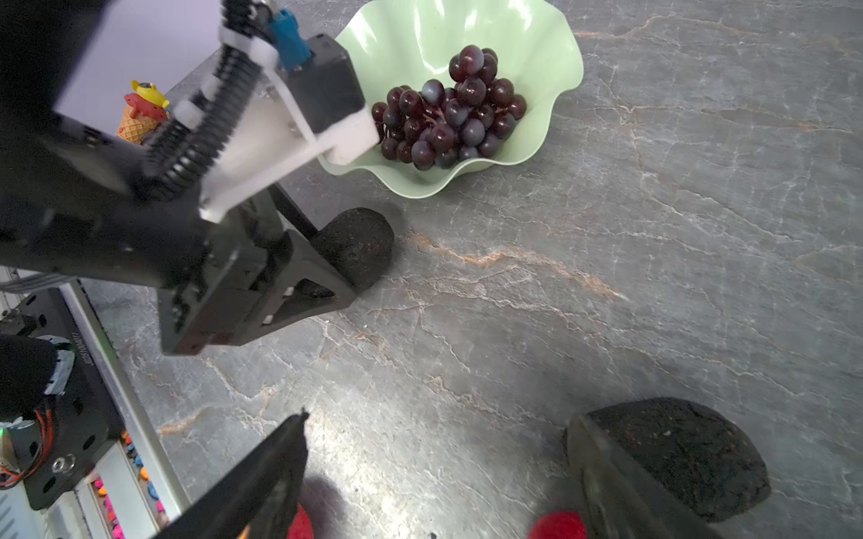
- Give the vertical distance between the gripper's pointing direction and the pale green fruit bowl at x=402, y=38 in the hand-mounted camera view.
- Up: 13.7 cm
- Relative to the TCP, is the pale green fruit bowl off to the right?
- No
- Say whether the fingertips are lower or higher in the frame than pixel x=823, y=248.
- Lower
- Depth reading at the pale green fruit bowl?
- 30.7 cm
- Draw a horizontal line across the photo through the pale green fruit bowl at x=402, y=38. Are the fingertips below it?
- Yes
